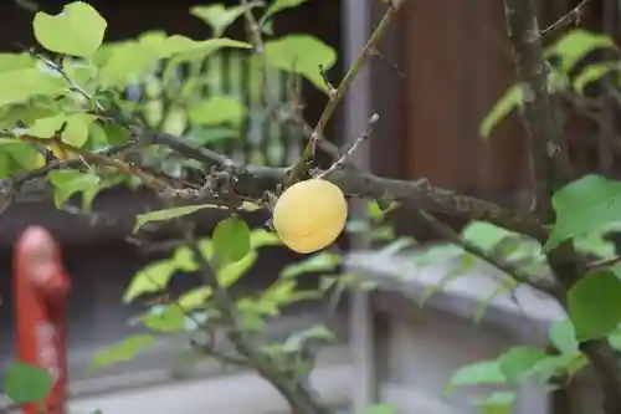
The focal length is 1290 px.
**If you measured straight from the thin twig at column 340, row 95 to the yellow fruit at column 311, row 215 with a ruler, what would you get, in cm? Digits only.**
7.4

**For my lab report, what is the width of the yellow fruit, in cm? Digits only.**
3.6

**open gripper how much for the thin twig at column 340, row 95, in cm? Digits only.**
0.5

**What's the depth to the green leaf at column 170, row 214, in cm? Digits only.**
67.7

